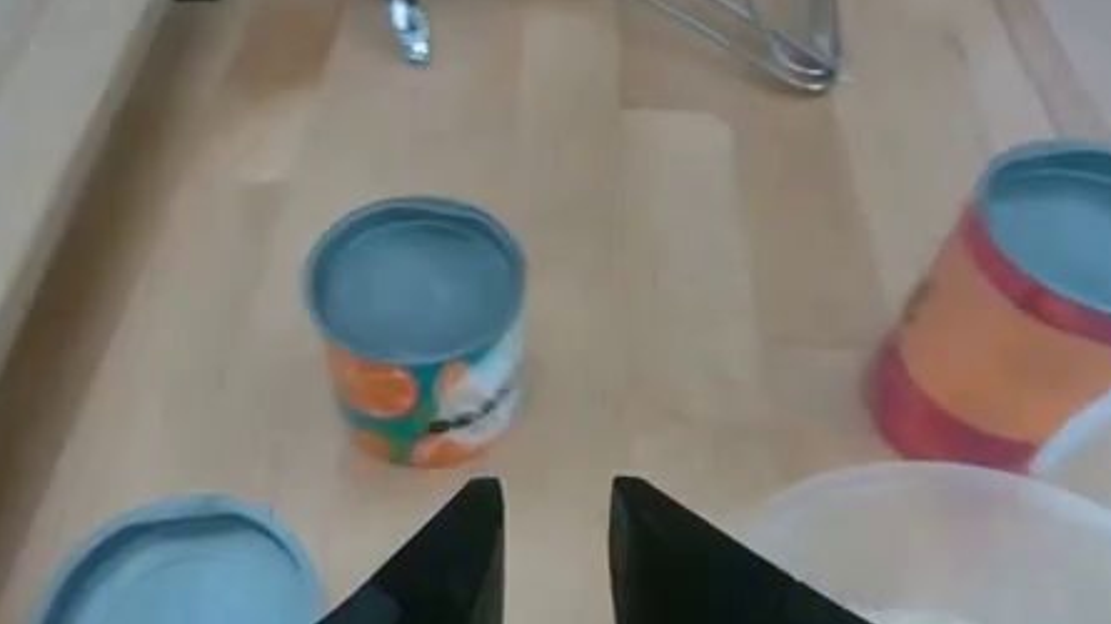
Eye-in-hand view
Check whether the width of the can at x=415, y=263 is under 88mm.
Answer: Yes
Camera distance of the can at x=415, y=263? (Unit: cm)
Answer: Approximately 24.5cm
